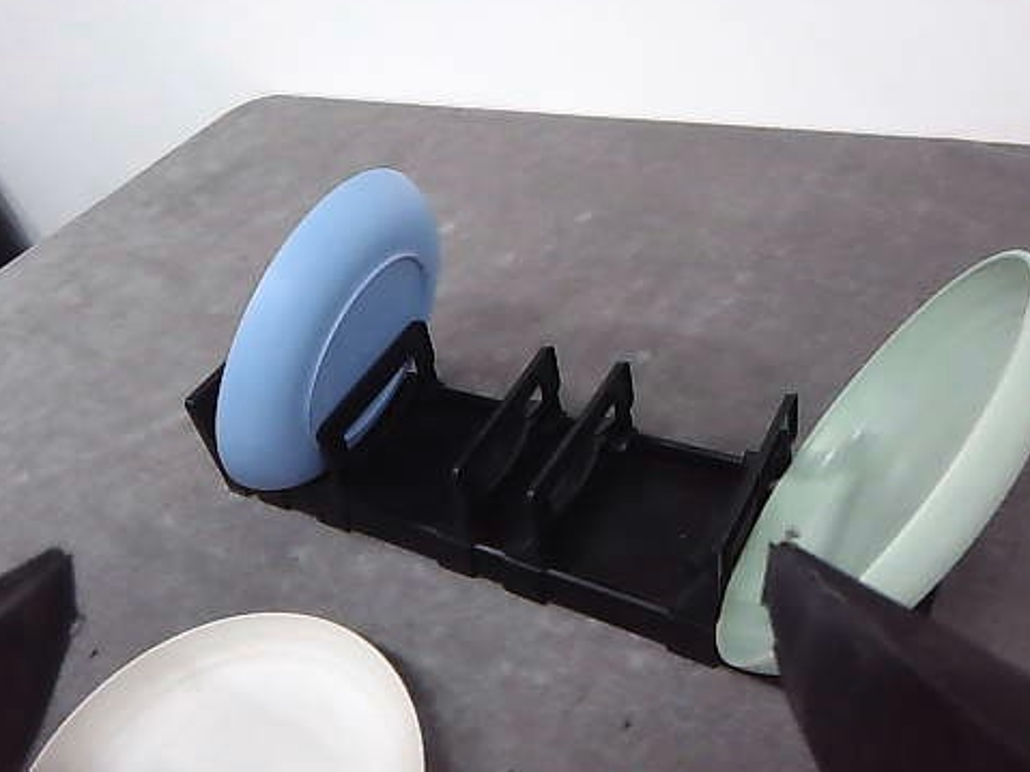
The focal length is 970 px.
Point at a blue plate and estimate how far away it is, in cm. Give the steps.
Location: (347, 282)
Edge pixels: (226, 469), (419, 189)
Apparent size = sqrt((419 - 226)^2 + (469 - 189)^2) = 340 px
Physical size: about 18.7 cm
Distance = focal length * physical size / apparent size = 970 * 18.7 / 340 = 53.4 cm
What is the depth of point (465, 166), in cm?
89.3
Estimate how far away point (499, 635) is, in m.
0.49
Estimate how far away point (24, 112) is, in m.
1.54
